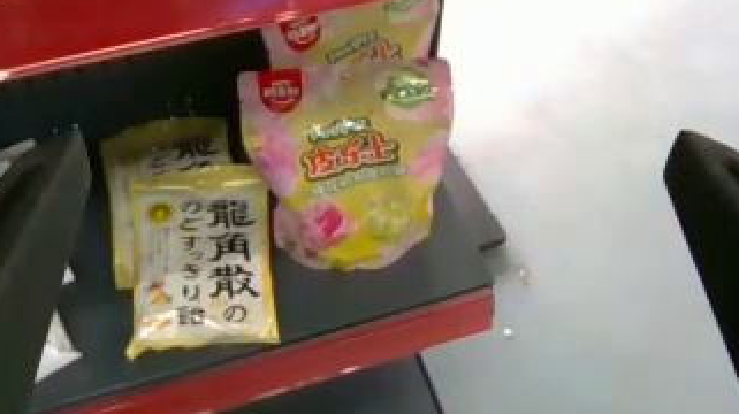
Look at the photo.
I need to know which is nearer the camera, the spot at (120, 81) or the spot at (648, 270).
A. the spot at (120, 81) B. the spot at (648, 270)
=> A.
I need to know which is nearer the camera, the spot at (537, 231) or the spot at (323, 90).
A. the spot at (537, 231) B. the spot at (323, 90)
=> B.
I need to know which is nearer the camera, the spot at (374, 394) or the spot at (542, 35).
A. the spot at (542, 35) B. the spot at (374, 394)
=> B.
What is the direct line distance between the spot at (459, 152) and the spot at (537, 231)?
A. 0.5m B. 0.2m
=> B.
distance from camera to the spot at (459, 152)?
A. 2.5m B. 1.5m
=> B.
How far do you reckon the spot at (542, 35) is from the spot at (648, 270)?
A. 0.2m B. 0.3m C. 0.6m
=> C.
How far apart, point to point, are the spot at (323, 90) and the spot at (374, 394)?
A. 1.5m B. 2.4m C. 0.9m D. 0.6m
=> D.
